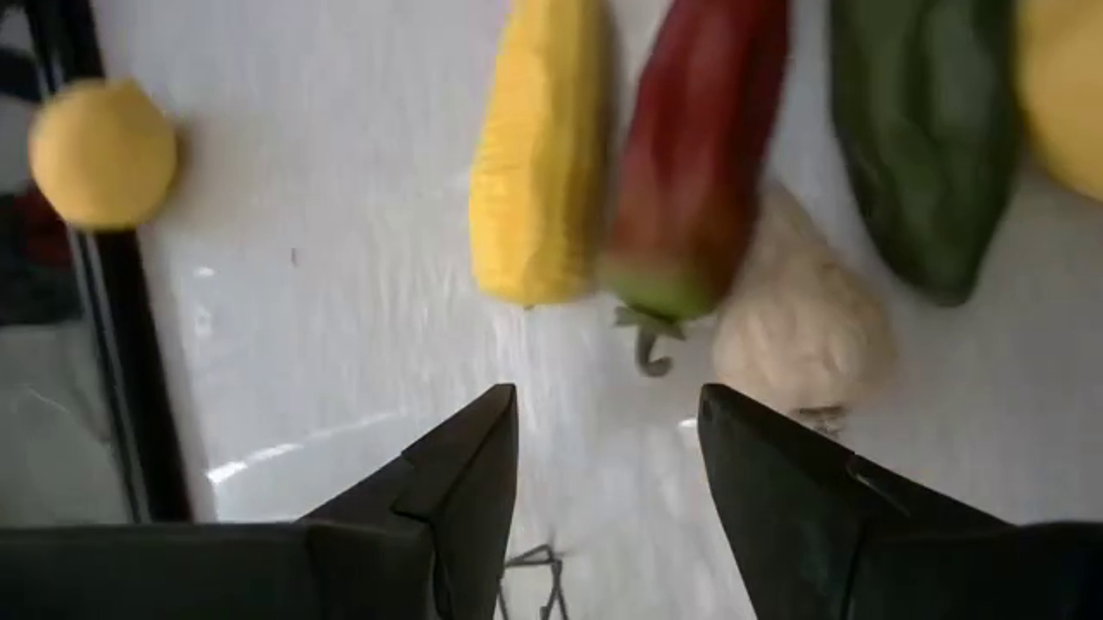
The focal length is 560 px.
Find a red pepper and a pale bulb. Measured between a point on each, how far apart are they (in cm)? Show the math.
Red pepper: at (700, 155), depth ≈ 15.1 cm
Pale bulb: at (802, 328), depth ≈ 14.9 cm
Offset across the image ≈ 5.4 cm
Depth offset = 15.1 - 14.9 = 0.2 cm
Total distance = sqrt(offset across the image^2 + depth offset^2) = sqrt(5.4^2 + 0.2^2) = 5.4 cm
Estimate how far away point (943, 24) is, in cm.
13.5
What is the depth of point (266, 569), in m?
0.035
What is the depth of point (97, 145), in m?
0.240
